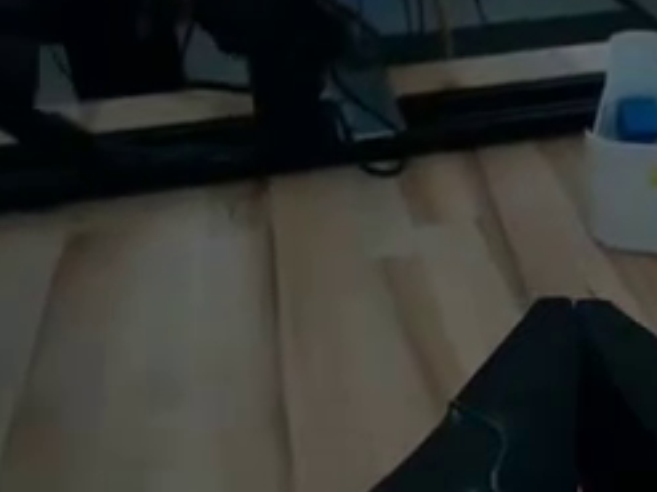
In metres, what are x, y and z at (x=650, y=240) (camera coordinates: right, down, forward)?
(0.204, -0.003, 0.524)

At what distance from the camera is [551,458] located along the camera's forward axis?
65 mm

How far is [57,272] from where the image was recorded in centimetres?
59.6

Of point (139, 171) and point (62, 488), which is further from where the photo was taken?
point (139, 171)

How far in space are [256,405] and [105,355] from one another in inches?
4.08

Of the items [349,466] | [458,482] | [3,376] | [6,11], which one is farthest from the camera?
[6,11]

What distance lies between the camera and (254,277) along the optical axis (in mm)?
563

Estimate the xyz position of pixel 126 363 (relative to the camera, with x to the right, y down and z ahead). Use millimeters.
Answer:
(-107, 63, 510)

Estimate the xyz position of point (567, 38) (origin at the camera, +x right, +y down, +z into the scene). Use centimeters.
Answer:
(86.7, -75.3, 301.1)

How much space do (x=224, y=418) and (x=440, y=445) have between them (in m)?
0.404

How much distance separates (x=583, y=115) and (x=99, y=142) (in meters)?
0.372

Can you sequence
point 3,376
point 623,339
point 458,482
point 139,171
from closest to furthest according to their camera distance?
point 458,482, point 623,339, point 3,376, point 139,171

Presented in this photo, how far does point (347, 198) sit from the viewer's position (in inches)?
24.87

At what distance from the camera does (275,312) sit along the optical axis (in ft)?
1.742

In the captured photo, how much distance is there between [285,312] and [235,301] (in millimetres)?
34

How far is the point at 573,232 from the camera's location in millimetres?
561

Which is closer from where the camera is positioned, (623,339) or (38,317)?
(623,339)

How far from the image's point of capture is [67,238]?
630mm

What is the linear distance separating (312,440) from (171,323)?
13.5cm

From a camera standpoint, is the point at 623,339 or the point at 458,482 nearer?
the point at 458,482

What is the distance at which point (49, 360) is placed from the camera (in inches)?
20.52

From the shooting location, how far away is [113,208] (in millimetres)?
658

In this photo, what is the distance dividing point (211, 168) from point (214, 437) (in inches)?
10.57
